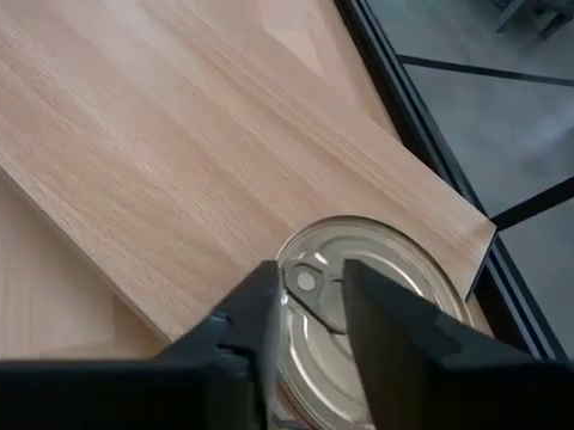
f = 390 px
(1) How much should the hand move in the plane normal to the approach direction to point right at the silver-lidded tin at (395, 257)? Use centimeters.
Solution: 6.0 centimeters to the right, then 4.1 centimeters down
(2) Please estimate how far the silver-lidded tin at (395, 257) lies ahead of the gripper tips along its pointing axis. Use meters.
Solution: ~0.095 meters
